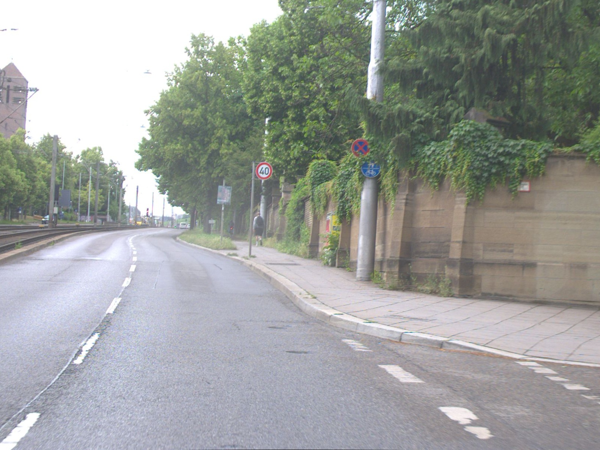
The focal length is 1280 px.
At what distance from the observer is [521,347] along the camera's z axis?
15505 mm

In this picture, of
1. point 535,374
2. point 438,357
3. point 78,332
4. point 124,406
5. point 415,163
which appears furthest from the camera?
point 415,163

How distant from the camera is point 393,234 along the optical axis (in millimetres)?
28406

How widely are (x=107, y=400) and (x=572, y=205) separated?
14536mm

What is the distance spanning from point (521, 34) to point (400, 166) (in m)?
3.51

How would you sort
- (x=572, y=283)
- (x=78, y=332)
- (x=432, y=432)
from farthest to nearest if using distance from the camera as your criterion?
(x=572, y=283)
(x=78, y=332)
(x=432, y=432)

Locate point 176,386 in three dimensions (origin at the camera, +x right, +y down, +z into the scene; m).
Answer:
(-1.08, 1.40, 11.20)

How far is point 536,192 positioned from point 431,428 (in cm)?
1481

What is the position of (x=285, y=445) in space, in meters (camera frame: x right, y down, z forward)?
(-0.10, 1.45, 8.51)

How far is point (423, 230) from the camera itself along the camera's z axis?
25.4 meters

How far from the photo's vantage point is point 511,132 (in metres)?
24.9

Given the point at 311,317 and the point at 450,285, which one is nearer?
the point at 311,317

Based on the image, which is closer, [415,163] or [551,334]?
[551,334]

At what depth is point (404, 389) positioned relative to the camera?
11.3 m

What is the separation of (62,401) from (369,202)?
21967mm

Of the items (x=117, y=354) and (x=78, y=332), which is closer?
(x=117, y=354)

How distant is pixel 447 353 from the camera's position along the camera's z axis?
1499 cm

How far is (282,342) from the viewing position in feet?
50.2

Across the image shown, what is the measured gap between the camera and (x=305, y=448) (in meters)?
8.41

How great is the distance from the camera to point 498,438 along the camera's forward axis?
8.87 meters

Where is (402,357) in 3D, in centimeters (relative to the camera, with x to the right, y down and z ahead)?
(113, 145, 1424)

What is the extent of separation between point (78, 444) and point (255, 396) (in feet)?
8.07

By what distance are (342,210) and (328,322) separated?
848 inches
